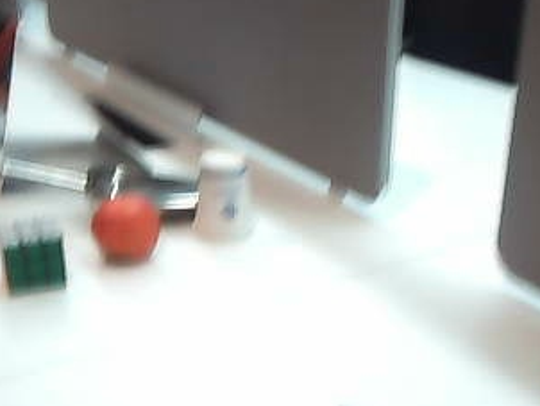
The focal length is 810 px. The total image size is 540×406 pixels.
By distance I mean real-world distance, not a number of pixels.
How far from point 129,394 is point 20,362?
112mm

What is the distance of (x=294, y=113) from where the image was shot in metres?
1.127

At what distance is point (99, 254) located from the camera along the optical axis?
944 mm

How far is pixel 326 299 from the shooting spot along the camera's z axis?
2.806 ft

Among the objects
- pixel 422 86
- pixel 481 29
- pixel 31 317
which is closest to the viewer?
pixel 31 317

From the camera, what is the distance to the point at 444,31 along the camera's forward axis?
2413 mm

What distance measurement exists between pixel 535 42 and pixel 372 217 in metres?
0.375

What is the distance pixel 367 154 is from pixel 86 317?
1.314 ft

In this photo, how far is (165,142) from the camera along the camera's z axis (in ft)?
4.375

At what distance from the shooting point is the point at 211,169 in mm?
963

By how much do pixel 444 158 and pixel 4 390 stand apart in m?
0.828

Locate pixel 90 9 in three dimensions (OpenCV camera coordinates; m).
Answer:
(-0.337, -0.363, 1.621)

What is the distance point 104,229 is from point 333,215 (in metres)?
0.313

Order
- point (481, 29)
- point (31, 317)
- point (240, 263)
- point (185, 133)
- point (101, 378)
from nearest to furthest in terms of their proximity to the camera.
point (101, 378) < point (31, 317) < point (240, 263) < point (185, 133) < point (481, 29)

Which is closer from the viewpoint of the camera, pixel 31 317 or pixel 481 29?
pixel 31 317

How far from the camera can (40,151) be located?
4.063ft

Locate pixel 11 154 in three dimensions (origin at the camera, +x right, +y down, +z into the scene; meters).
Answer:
(-0.367, -0.067, 1.213)

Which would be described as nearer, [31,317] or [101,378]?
[101,378]

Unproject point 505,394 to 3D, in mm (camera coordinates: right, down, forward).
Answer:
(207, 168, 693)

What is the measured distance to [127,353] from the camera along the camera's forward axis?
0.751 m

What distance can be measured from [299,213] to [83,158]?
0.348 meters

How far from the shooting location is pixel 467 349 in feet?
2.497

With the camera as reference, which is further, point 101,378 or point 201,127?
point 201,127
